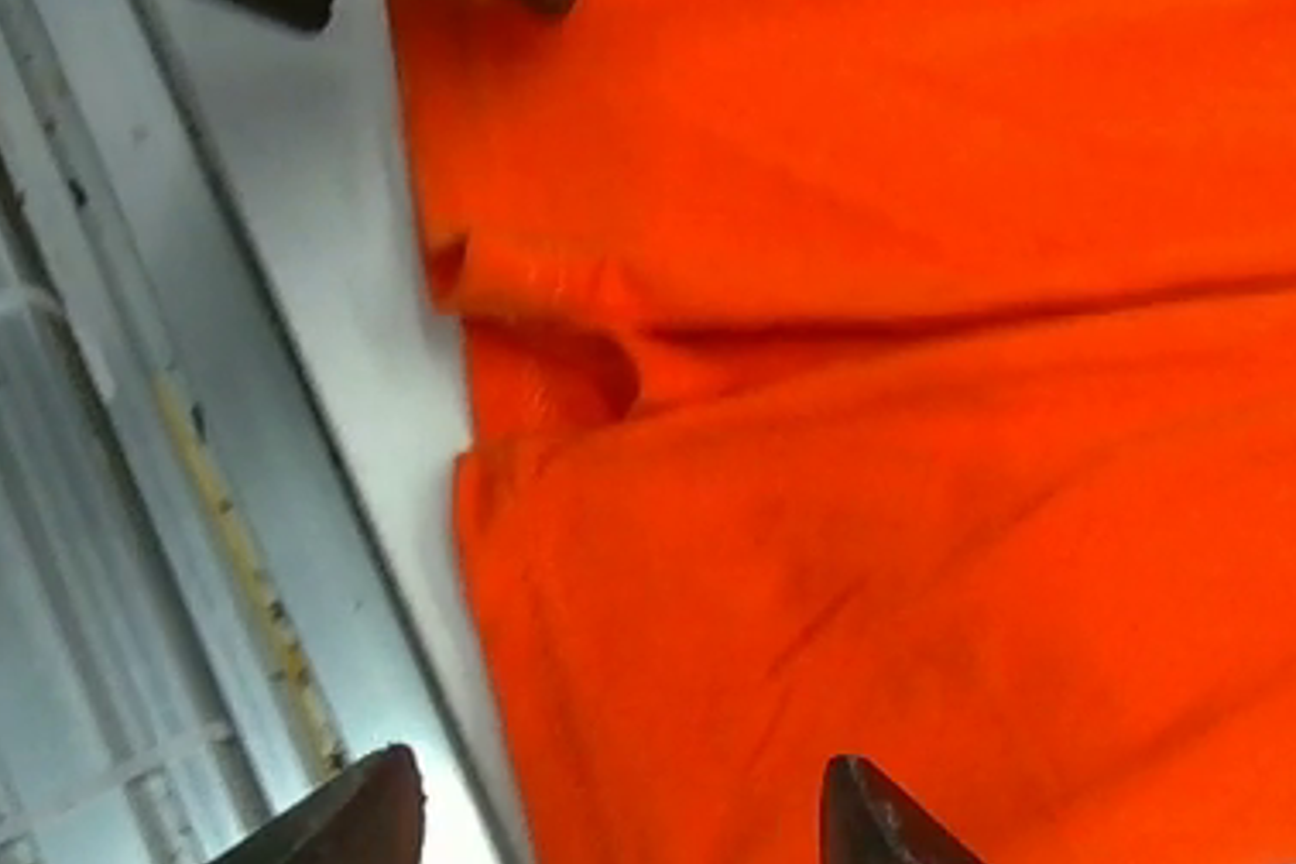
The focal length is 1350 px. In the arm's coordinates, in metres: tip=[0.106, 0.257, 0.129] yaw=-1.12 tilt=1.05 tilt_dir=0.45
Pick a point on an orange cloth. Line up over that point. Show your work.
Orange cloth: at (1126, 358)
Going straight down, the gripper lands at: (641, 816)
Gap right in the image ≈ 0.095 m
Gap up in the image ≈ 0.091 m
Image right, in the arm's axes = (cos(yaw), sin(yaw)) = (cos(-1.12), sin(-1.12)) = (0.436, -0.900)
Image up, in the arm's axes = (-sin(yaw), cos(yaw)) = (0.900, 0.436)
Move = gap right * image right + gap up * image up = 0.095 * (0.436, -0.900) + 0.091 * (0.900, 0.436) = (0.123, -0.046) m
New position = tip + move = (0.106, 0.257) + (0.123, -0.046) = (0.229, 0.211) m
Distance to move = sqrt(0.123^2 + (-0.046)^2) = 0.131 m
Lined up to begin with (within 0.02 m)? 0.131 >= 0.02, so no
